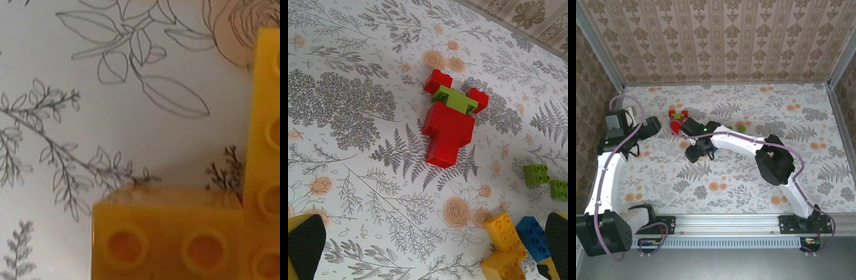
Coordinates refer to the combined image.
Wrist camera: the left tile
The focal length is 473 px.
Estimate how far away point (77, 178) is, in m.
0.136
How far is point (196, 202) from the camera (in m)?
0.106
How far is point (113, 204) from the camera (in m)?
0.097
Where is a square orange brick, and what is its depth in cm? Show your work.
Position in the image: (164, 277)
Edge pixels: (92, 265), (239, 273)
Size in the image = √((239 - 92)² + (273 - 265)²) = 147 px
True size ≈ 3.0 cm
Distance = focal length × true size / size in the image = 473 × 3.0 / 147 = 9.7 cm
